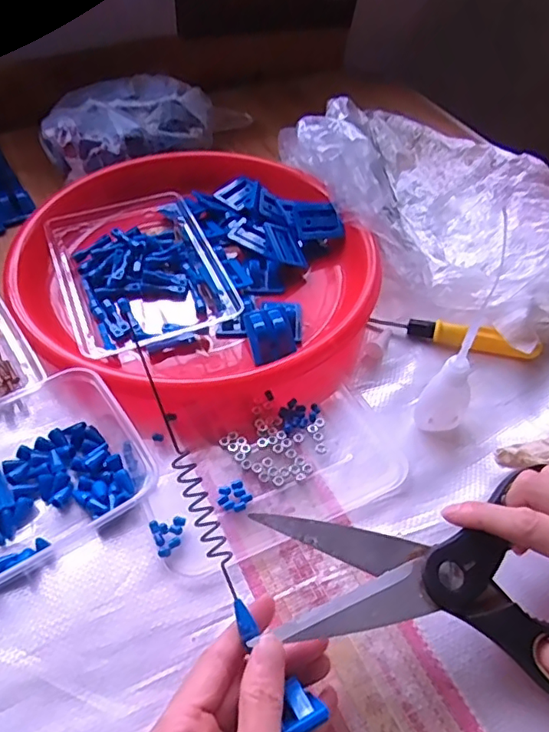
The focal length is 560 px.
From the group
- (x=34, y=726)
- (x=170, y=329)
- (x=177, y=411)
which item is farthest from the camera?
(x=170, y=329)

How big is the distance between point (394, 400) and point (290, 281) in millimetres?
161

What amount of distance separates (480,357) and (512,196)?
14.5 cm

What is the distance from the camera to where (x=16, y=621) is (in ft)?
1.013

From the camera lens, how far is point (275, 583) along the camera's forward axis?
1.070 ft

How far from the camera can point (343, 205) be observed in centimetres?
49.4

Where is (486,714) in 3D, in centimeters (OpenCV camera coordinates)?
(10.7, 17.6, 28.5)

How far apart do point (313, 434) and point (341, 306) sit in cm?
12.3

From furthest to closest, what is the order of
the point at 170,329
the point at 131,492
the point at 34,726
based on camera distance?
1. the point at 170,329
2. the point at 131,492
3. the point at 34,726

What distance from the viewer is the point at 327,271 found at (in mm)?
504

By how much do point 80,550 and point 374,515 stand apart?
182 mm

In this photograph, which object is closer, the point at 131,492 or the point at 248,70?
the point at 131,492

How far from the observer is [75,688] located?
286 mm

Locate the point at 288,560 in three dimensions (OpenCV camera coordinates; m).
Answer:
(0.008, 0.115, 0.335)

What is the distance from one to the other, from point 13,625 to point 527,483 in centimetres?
29.2

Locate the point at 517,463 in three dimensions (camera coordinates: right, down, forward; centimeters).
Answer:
(15.5, 6.2, 36.0)

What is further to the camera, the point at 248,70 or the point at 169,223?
the point at 248,70

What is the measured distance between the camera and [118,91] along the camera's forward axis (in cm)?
60.4

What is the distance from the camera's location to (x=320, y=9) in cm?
73.2

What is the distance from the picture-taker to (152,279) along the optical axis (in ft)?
1.562

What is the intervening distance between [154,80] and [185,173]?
0.457 ft

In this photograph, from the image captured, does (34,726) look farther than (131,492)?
No

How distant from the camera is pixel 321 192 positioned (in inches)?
20.98
